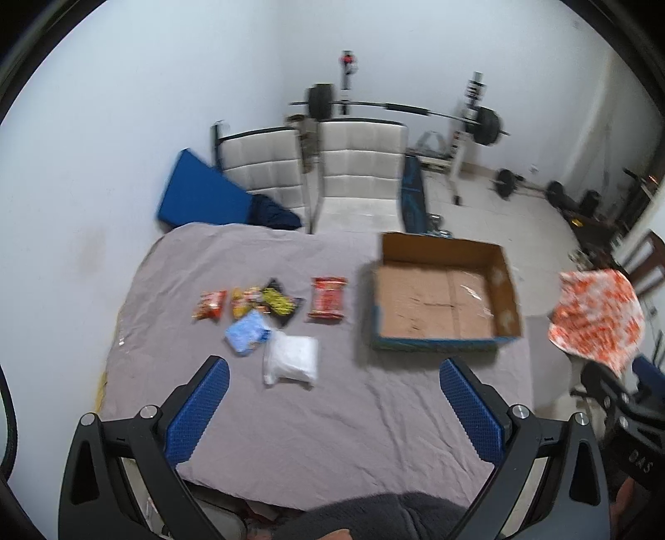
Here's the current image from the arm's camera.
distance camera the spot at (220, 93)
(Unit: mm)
847 mm
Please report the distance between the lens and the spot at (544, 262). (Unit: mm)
1542 mm
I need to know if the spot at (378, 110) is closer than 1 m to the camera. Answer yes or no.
No
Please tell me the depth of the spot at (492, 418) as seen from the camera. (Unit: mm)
64 mm
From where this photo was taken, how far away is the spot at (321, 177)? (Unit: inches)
47 in
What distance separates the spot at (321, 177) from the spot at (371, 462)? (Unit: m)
1.17 m
